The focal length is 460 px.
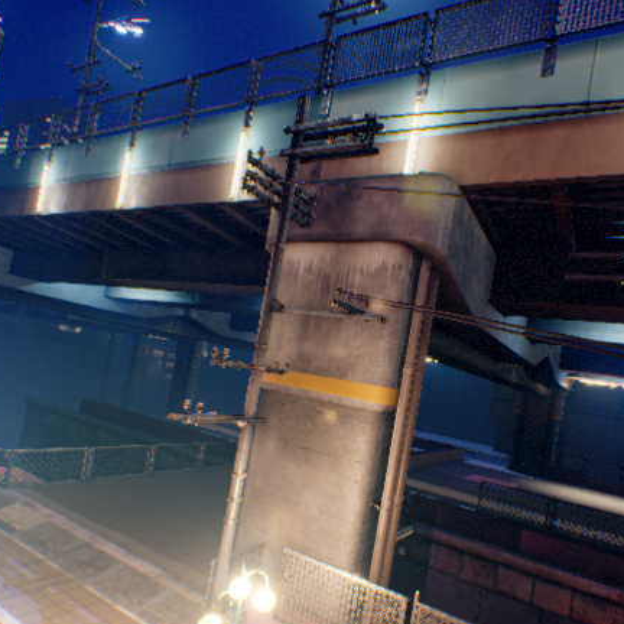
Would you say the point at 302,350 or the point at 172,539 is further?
the point at 172,539

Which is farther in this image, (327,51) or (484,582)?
(484,582)

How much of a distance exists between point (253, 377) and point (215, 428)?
26.1m

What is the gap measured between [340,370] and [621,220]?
682 cm

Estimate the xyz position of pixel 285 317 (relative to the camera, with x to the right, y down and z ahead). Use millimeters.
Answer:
(-553, 165, 10304)

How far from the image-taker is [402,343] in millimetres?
9016

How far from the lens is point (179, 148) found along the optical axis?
14844 mm

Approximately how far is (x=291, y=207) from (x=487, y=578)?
14129 mm

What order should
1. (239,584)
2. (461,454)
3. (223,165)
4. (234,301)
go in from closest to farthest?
(239,584), (223,165), (234,301), (461,454)

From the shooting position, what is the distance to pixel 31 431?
32.9 meters

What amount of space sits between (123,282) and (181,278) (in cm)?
493

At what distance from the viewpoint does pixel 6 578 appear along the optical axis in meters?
9.31

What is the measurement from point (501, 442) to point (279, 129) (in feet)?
154

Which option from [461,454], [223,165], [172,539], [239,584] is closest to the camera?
[239,584]

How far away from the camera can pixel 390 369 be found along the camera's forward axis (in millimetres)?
8788

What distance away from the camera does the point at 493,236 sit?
442 inches

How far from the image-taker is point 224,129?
13.8 meters

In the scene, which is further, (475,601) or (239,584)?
(475,601)

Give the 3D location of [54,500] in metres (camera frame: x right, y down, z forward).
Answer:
(-7.54, 5.61, 13.70)

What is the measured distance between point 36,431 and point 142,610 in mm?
28449

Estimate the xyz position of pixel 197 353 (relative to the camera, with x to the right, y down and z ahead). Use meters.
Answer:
(-13.87, 5.37, 57.86)

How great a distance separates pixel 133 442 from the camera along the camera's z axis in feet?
87.0

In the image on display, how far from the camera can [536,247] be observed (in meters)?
11.6
